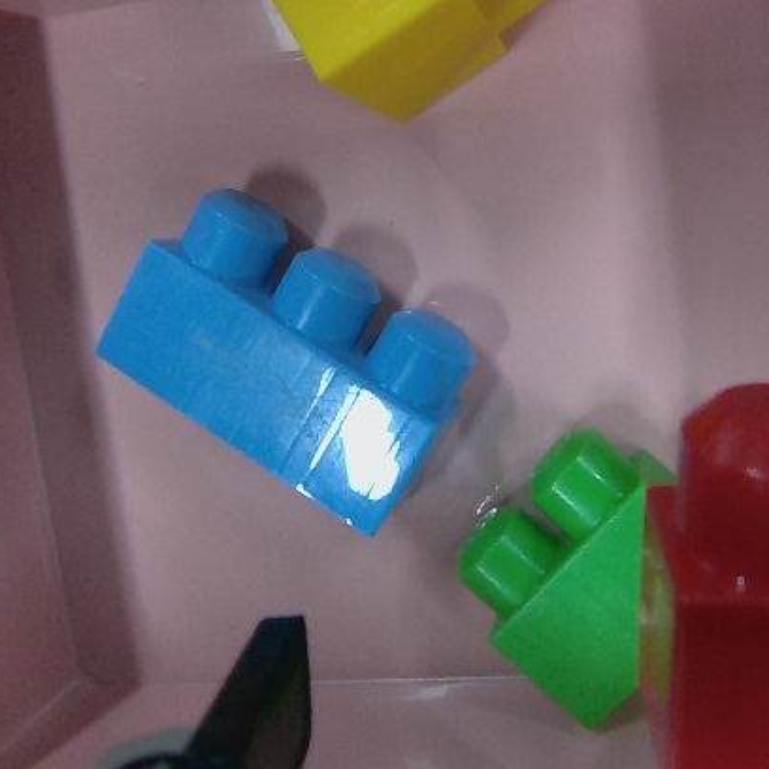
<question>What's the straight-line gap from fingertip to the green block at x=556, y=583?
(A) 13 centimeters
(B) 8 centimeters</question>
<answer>(B) 8 centimeters</answer>
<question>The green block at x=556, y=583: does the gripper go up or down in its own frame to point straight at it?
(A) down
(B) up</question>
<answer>(A) down</answer>
